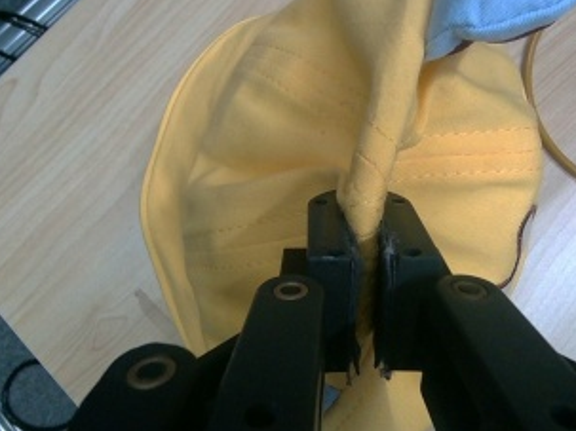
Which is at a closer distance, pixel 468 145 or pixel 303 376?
pixel 303 376

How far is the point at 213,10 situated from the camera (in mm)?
299

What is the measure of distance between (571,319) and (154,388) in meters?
0.270

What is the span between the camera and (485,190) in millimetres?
130

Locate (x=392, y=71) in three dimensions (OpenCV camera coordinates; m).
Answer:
(0.024, -0.033, 0.091)

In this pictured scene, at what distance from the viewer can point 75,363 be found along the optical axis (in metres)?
0.286

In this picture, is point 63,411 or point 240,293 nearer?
point 240,293

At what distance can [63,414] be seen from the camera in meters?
0.946

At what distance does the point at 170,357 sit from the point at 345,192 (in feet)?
0.176

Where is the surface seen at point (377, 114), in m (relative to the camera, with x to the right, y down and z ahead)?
(0.020, -0.022, 0.091)

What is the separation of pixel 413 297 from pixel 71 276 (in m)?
0.275

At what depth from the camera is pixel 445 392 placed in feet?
0.222

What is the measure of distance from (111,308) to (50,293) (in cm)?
4.5

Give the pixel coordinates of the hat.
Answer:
(314, 128)

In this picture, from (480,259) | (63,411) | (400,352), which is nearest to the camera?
(400,352)

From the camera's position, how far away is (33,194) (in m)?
0.303

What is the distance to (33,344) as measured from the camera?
0.292 metres

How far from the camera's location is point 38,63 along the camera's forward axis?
1.032 ft
